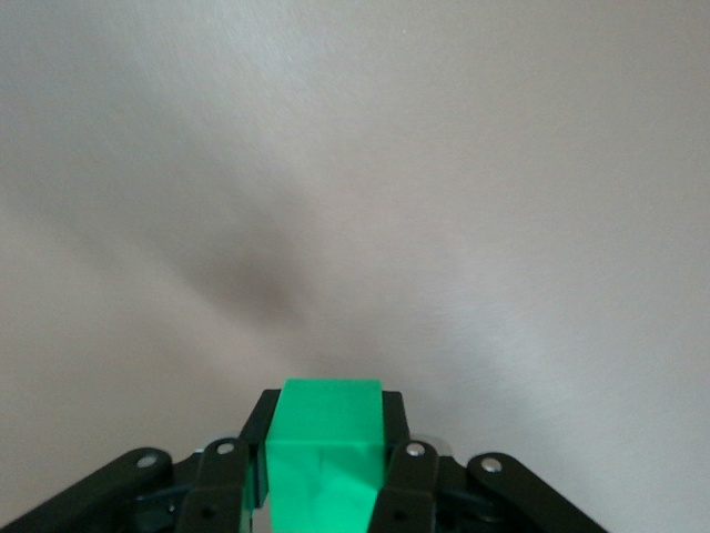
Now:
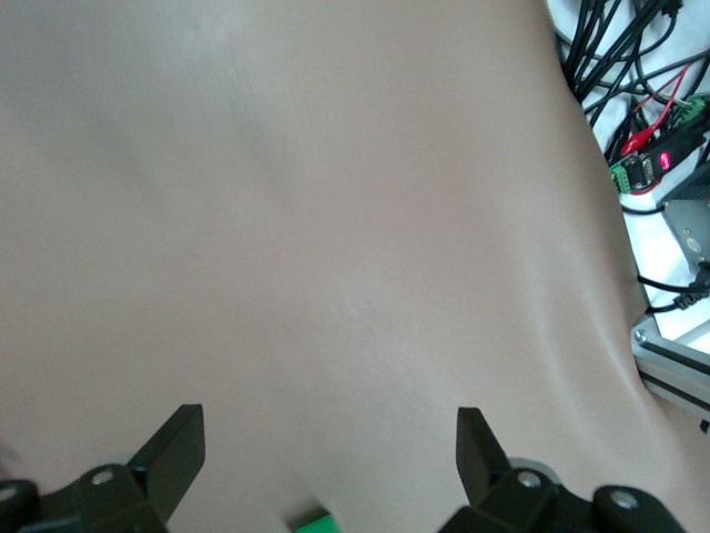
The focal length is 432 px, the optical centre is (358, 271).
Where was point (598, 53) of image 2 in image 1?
out of view
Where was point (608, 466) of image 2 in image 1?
out of view
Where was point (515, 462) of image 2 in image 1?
on the gripper
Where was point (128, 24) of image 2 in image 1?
[314, 49]
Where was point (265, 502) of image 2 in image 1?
out of view
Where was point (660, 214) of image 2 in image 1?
out of view
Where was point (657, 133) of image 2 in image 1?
out of view
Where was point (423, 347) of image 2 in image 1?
out of view
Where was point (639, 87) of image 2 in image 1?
out of view
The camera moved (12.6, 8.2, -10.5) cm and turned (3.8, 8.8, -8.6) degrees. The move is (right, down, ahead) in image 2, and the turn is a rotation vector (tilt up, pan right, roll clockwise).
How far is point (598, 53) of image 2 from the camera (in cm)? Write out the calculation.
Same point in image 1: out of view, so can't triangulate
Depth ≈ 40.4 cm
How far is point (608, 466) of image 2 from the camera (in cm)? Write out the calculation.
Same point in image 1: out of view, so can't triangulate
Depth ≈ 47.5 cm
